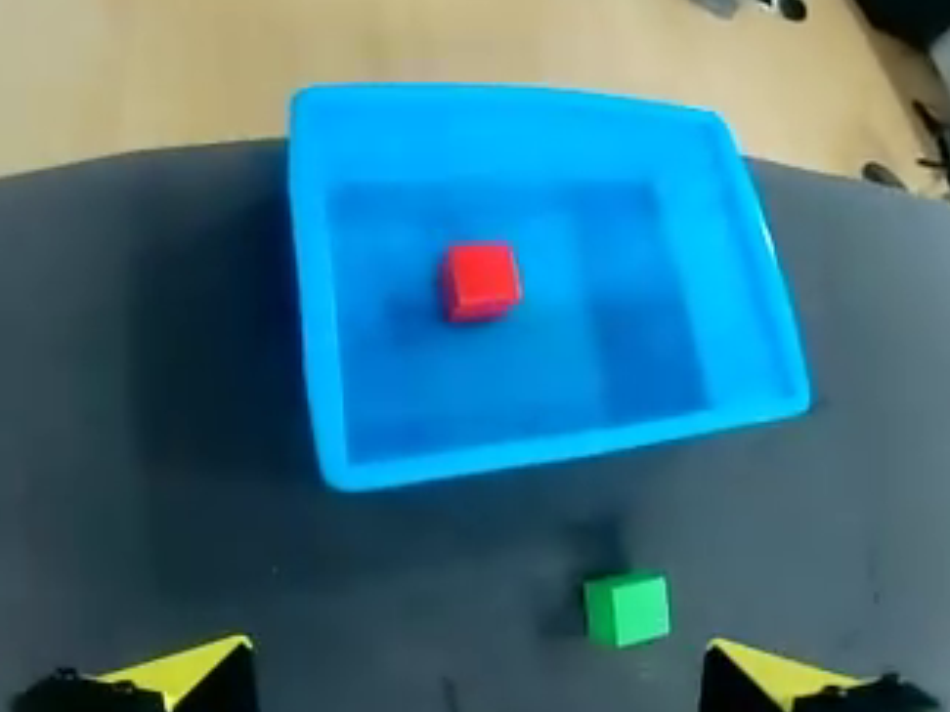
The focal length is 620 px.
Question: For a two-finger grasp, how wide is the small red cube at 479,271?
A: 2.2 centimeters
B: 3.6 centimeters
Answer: B

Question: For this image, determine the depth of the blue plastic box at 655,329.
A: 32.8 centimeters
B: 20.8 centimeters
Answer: A

